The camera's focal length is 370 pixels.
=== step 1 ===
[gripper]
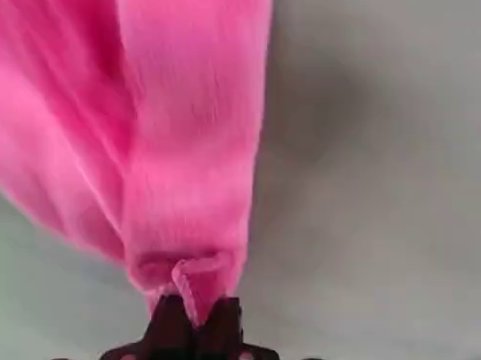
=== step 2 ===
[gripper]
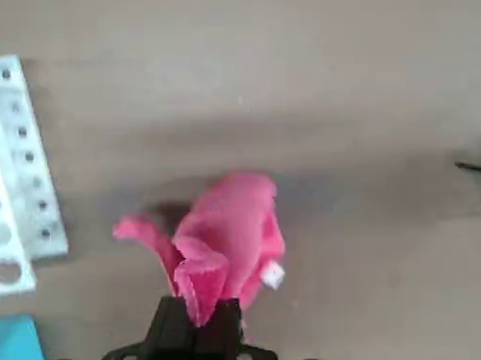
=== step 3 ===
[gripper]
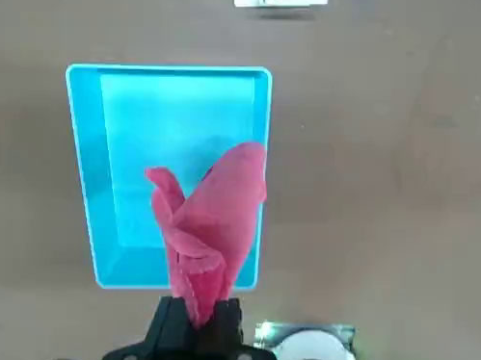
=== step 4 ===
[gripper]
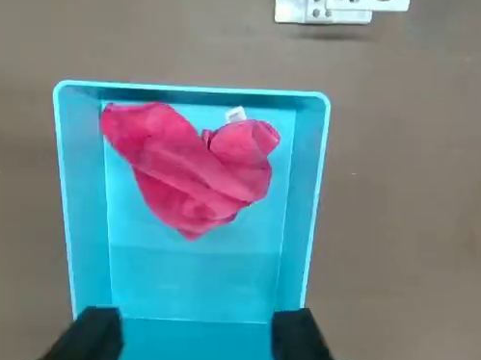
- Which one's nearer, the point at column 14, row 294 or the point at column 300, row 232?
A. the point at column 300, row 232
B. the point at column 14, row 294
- A
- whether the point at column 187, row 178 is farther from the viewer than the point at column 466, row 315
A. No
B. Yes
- A
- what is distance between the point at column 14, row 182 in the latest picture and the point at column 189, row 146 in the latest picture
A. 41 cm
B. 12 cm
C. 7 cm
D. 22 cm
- D
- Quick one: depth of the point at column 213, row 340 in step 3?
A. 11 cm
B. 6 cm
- A
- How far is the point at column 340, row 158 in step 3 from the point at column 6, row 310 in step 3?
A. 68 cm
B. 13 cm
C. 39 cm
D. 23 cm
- A
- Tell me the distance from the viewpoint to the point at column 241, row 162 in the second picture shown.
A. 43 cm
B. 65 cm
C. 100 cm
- A
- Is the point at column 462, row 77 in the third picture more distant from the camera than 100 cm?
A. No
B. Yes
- A
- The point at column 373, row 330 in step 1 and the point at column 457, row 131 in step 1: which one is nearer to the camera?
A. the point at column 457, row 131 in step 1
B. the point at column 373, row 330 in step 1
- A
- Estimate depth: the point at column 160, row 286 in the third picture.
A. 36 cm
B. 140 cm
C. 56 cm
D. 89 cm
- C
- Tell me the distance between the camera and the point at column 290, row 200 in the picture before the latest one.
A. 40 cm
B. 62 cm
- B
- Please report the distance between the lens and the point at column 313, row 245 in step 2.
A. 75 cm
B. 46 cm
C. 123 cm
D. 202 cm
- B
